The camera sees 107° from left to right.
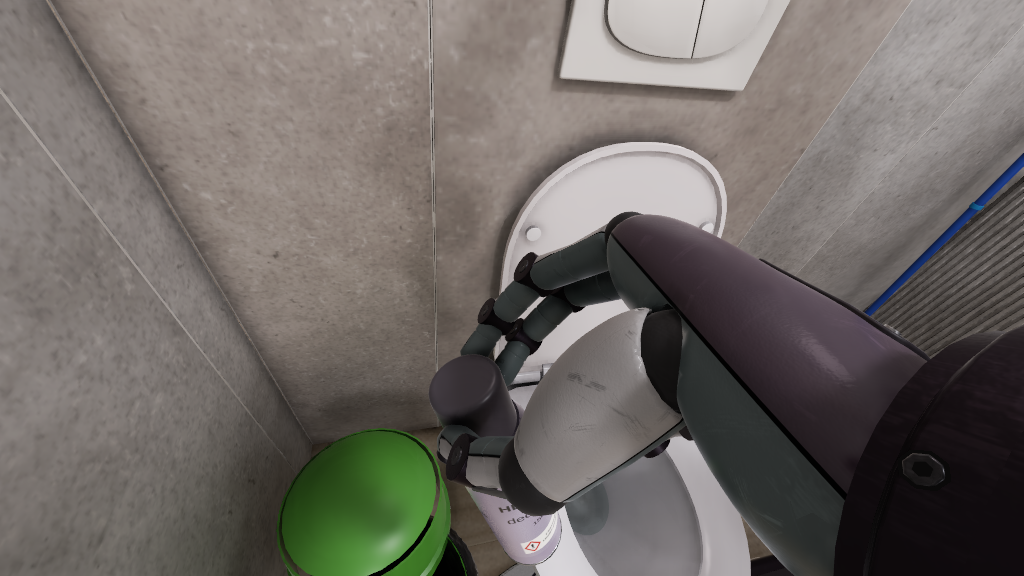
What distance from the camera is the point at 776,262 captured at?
1.179m

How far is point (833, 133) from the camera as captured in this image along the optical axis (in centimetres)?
86.0

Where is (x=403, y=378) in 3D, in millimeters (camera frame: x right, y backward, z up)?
(-242, -860, -202)

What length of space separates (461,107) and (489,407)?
0.402 meters

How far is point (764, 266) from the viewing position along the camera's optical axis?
3.23 inches

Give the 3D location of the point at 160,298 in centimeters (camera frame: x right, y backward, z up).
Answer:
(-40.9, -44.8, -1.2)

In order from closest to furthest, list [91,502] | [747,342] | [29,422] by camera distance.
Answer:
[747,342]
[29,422]
[91,502]

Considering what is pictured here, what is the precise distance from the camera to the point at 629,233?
11.2cm

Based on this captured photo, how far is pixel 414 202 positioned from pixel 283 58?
0.211m

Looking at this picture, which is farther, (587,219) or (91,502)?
(587,219)

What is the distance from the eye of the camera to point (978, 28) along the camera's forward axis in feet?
2.449

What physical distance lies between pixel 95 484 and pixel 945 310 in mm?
2077

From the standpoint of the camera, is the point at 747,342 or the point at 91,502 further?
the point at 91,502

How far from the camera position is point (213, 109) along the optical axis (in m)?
0.410

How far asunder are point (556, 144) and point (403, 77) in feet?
0.683

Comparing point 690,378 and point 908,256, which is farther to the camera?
point 908,256

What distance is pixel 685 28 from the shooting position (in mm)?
432

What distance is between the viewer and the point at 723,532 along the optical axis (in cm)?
59.9

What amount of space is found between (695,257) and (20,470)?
0.469 m

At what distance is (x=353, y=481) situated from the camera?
1.941 feet

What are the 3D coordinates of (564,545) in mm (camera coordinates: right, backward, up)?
(76, -559, -374)

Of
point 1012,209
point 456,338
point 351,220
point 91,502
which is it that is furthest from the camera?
point 1012,209

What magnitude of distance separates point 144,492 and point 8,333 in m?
0.219
